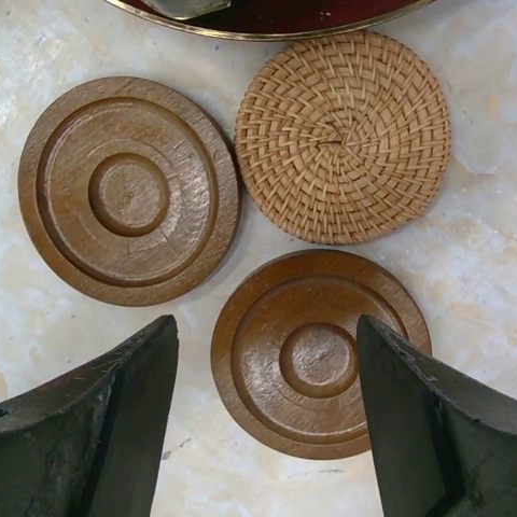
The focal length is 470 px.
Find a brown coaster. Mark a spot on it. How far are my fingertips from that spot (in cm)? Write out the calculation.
Where the fingertips would meet: at (266, 326), depth ≈ 14.9 cm
Brown coaster: at (283, 338), depth ≈ 23.4 cm
Ahead = object depth − fingertip depth = 23.4 − 14.9 = 8.5 cm
Right of the fingertips ≈ 0.6 cm
Down from the fingertips ≈ 1.8 cm
Total distance = √(ahead² + right² + down²) = √(8.5² + 0.6² + 1.8²) = 8.7 cm
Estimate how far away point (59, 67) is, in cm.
22.4
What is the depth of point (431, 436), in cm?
8.0
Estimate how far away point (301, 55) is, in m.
0.209
